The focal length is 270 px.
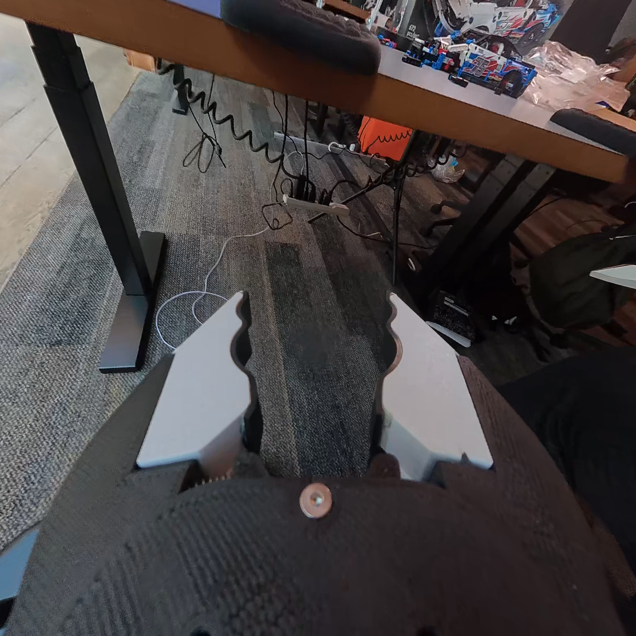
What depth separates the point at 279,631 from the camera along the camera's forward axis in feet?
0.121

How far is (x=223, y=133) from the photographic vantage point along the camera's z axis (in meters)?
1.761

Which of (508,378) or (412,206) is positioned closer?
(508,378)

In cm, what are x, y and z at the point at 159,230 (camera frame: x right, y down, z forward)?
(-61.2, -34.0, 103.1)

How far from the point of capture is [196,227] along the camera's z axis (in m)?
1.099

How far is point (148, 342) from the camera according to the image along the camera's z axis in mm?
742

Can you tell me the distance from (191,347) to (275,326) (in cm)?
80.4

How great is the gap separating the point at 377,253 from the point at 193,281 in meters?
0.858

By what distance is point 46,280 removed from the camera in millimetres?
775

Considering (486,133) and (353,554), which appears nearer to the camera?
(353,554)

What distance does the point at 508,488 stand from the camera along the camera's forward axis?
0.056 metres

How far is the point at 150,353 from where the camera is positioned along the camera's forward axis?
0.724 m

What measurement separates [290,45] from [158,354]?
74.2 cm

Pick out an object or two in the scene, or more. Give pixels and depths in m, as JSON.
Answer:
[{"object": "lego car", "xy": [482, 65], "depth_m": 0.533}, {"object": "table", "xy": [396, 99], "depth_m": 0.249}]

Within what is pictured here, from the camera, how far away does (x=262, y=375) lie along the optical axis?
2.527 ft

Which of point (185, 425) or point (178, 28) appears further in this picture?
point (178, 28)

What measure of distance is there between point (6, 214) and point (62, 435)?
82.3 cm

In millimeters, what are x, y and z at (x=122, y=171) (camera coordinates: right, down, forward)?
(-879, -658, 1201)
